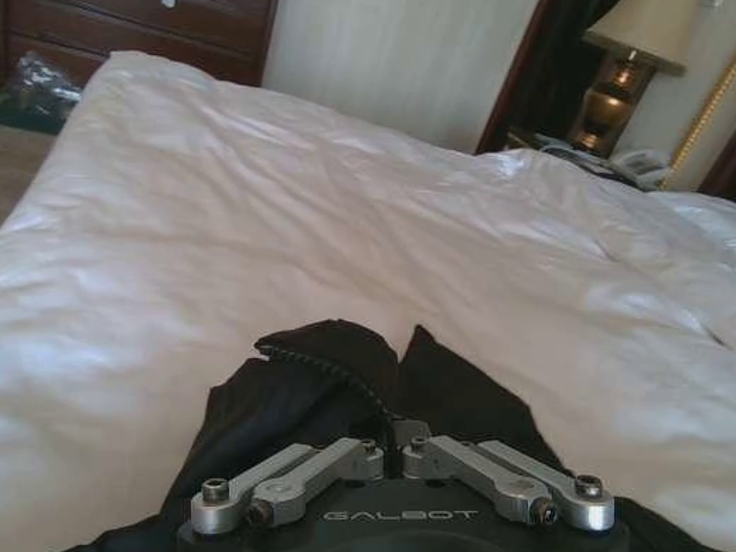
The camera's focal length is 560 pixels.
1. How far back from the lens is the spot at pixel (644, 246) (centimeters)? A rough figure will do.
~118 cm.
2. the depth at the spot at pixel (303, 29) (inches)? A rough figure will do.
~128 in.
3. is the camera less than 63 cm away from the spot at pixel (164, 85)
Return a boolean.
False
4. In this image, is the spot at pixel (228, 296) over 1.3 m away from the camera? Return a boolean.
False
